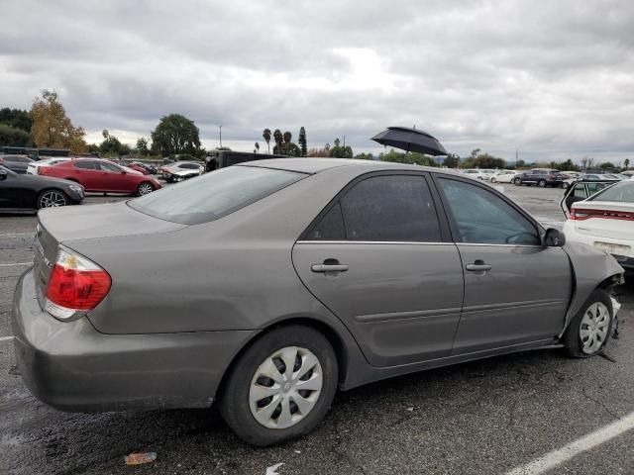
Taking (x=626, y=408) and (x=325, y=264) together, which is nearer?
(x=325, y=264)

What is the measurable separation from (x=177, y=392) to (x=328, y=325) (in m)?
0.82

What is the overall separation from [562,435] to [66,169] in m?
19.3

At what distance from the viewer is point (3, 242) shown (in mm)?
8422

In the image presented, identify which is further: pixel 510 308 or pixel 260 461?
pixel 510 308

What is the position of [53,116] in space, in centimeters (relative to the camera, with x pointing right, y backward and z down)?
(-3578, -6806, -1651)

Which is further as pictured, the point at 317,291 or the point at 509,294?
the point at 509,294

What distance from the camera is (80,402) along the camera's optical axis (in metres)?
2.20

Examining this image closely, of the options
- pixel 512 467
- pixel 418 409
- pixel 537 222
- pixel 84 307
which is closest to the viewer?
pixel 84 307

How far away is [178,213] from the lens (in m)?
2.86

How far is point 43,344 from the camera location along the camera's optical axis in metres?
2.18

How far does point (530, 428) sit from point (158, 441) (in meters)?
2.15

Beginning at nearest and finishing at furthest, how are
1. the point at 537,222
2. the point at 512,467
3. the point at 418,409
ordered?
the point at 512,467, the point at 418,409, the point at 537,222

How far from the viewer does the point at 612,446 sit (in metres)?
2.83

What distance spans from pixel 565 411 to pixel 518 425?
0.43m

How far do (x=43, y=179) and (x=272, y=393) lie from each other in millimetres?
11817

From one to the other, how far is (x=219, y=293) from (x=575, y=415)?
7.93 ft

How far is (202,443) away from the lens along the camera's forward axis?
268cm

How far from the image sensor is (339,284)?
2.67m

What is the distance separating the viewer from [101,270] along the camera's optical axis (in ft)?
7.20

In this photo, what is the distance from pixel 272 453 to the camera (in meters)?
2.61

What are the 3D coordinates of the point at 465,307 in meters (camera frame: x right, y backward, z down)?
(0.94, -3.16, 0.44)

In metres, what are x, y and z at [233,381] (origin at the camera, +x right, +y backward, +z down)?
(-0.41, -2.46, 0.71)
